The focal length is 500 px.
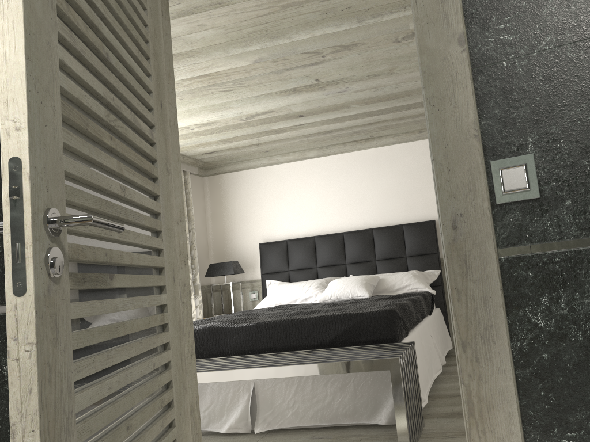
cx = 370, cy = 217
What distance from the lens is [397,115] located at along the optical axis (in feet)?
18.7

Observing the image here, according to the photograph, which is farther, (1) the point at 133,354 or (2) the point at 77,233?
(1) the point at 133,354

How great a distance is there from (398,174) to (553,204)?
5192 millimetres

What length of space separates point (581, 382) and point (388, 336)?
224cm

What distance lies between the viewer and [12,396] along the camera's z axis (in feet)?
3.03

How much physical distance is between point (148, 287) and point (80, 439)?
664mm

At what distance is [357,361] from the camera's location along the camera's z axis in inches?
115

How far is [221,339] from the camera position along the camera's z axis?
3.82 metres

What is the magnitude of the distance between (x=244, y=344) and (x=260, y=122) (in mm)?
2581

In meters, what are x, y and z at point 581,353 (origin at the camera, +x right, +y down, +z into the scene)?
(0.57, 0.37, 1.37)

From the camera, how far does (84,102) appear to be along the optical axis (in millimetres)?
1265

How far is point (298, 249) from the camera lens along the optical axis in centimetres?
668

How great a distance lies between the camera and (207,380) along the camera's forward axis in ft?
10.2

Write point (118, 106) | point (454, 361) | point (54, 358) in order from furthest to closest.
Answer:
1. point (454, 361)
2. point (118, 106)
3. point (54, 358)

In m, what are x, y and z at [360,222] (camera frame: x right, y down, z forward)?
(-0.13, 0.07, 6.65)

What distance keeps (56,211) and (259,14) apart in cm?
257

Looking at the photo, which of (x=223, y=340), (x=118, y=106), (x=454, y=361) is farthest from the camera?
(x=454, y=361)

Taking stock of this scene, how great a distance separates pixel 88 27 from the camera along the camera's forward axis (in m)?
1.34

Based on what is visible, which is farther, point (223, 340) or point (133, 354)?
point (223, 340)

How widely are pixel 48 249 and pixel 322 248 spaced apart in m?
5.60

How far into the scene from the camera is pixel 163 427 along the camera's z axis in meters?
1.61

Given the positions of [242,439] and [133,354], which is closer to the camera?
[133,354]

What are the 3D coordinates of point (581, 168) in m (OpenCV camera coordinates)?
(0.58, -0.14, 1.40)
